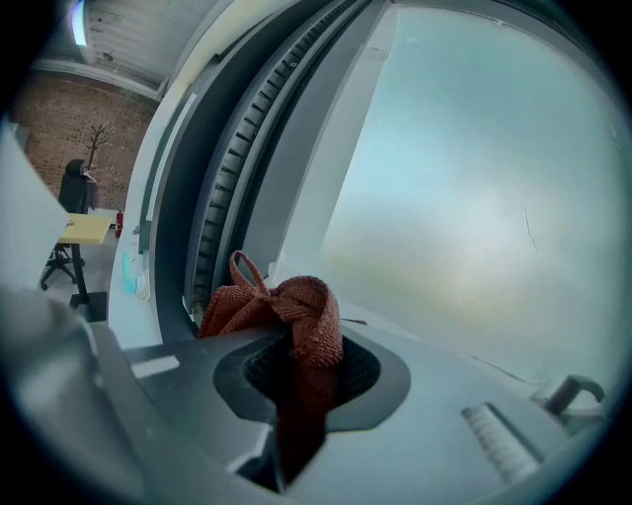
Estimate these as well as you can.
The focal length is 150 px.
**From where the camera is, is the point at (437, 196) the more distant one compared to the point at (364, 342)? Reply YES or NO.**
YES

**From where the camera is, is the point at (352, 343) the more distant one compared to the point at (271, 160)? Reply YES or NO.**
NO

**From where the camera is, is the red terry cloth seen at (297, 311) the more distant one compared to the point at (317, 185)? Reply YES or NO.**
NO

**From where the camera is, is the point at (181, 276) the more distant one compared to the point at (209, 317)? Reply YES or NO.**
YES

